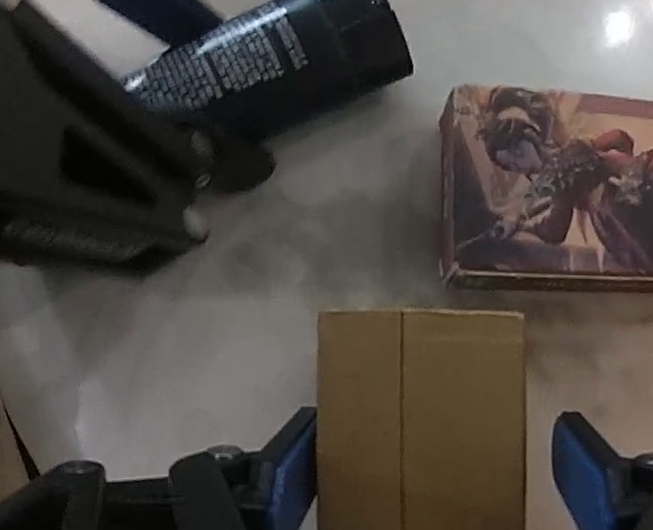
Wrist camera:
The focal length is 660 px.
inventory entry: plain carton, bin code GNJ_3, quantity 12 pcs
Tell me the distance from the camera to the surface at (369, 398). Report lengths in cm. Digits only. 11.8
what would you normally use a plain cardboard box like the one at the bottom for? packing and storing things
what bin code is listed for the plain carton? the bin code listed is GNJ_3.
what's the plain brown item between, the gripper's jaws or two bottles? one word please jaws
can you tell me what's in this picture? a plain brown cardboard box sits between two blue-padded gripper jaws on a shiny pale surface, with a picture-printed box, a black cylindrical container with small print and some black equipment nearby.
